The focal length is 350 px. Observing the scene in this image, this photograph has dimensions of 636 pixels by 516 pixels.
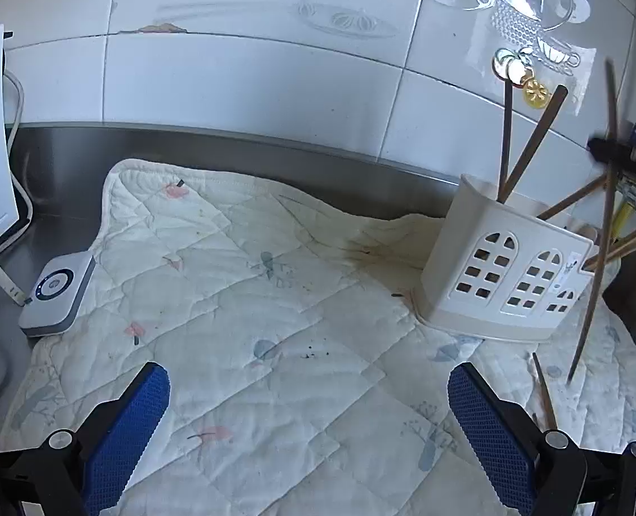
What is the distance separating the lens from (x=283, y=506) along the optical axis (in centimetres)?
16.6

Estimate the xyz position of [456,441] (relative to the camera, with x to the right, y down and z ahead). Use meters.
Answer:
(0.108, 0.140, 0.225)

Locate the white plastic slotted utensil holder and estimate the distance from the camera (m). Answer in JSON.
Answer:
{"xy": [503, 270], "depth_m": 0.292}

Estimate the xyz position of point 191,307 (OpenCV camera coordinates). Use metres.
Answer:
(-0.109, 0.042, 0.286)

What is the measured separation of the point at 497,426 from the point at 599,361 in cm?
42.9

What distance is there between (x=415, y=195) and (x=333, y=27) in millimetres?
208

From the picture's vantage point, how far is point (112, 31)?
10.74 inches

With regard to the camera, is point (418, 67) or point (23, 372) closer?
point (23, 372)

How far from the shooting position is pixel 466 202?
0.286 metres

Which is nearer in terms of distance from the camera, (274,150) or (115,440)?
(115,440)

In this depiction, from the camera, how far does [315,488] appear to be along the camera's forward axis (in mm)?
180

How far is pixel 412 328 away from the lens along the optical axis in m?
0.326

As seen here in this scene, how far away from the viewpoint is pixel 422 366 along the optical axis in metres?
0.286

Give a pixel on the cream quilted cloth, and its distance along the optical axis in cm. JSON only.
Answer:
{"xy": [277, 309], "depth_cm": 30.7}

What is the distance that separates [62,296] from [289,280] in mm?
217

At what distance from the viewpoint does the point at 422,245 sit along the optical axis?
40.0cm

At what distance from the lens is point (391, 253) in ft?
1.354

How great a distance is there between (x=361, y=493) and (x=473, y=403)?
14.0 cm

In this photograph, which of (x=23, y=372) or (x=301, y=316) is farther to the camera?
(x=301, y=316)
